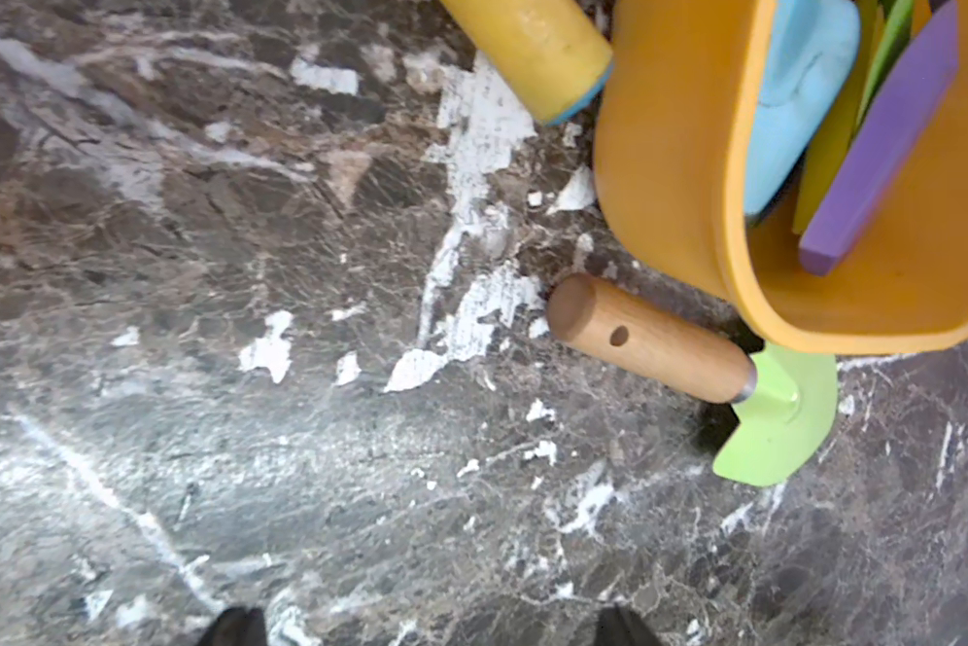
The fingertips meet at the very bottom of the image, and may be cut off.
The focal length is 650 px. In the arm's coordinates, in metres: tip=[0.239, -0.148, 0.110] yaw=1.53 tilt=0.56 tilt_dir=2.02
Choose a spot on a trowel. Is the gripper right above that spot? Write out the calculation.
Trowel: pixel (777, 386)
Going straight down, the gripper lands at: (254, 397)
Offset right in the picture ≈ 0.200 m
Offset up in the picture ≈ -0.028 m
Picture right, in the arm's axes = (cos(yaw), sin(yaw)) = (cos(1.53), sin(1.53)) = (0.041, 0.999)
Picture up, in the arm's axes = (-sin(yaw), cos(yaw)) = (-0.999, 0.041)
Move = offset right * picture right + offset up * picture up = 0.200 * (0.041, 0.999) + (-0.028) * (-0.999, 0.041) = (0.036, 0.199) m
New position = tip + move = (0.239, -0.148) + (0.036, 0.199) = (0.275, 0.051) m
Distance to move = sqrt(0.036^2 + 0.199^2) = 0.202 m
Lined up (within 0.02 m)? 0.202 >= 0.02, so no
